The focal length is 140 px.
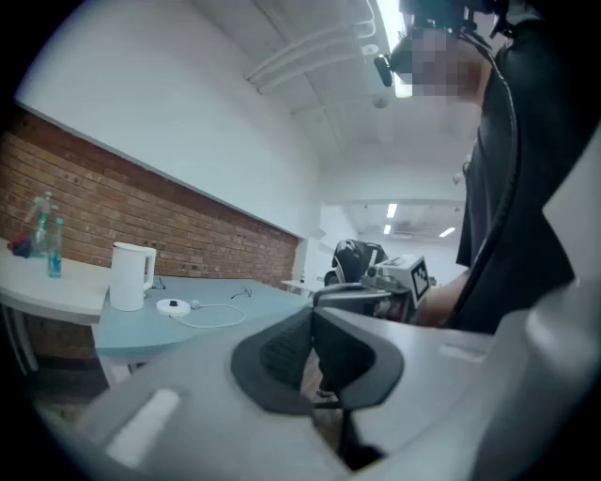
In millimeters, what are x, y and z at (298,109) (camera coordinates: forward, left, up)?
(1660, 72, 1909)

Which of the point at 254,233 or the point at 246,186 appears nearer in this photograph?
the point at 246,186

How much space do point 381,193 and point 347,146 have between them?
1202mm

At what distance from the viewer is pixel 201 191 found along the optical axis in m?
0.903

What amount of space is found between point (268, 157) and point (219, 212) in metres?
0.833

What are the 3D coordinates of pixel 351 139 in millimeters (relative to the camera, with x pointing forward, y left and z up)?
(2182, -880, 1793)

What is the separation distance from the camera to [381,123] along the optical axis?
66.77 inches

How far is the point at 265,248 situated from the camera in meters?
1.707

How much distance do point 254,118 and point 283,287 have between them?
2.219m

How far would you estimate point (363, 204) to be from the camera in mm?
2220

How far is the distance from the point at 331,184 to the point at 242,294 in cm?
223.3

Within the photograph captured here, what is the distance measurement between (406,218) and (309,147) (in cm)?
428.0

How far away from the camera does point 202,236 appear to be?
1031mm

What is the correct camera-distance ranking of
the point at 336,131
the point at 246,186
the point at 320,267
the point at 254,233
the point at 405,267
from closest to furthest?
the point at 405,267 → the point at 246,186 → the point at 254,233 → the point at 336,131 → the point at 320,267

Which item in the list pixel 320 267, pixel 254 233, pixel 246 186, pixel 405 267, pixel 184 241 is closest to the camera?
pixel 405 267

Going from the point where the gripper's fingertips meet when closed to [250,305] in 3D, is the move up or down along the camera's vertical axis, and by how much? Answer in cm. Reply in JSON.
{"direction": "down", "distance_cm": 32.3}

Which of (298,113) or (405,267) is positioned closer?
(405,267)

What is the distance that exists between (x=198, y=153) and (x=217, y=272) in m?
1.004

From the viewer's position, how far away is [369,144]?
2182 mm

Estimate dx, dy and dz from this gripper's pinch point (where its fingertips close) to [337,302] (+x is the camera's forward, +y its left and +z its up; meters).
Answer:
(0.060, -0.037, -0.030)

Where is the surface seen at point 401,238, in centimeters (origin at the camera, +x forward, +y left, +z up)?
(538.8, -424.5, 0.7)

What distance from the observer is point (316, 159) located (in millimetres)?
2569

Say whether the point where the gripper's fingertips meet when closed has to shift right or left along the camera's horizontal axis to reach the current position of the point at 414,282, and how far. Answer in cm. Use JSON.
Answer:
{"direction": "right", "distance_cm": 16.0}

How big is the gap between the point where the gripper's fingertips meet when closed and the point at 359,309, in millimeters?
97

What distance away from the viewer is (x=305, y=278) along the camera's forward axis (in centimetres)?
196.9

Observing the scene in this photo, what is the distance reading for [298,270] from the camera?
2266 millimetres

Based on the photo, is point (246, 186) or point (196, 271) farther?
point (246, 186)
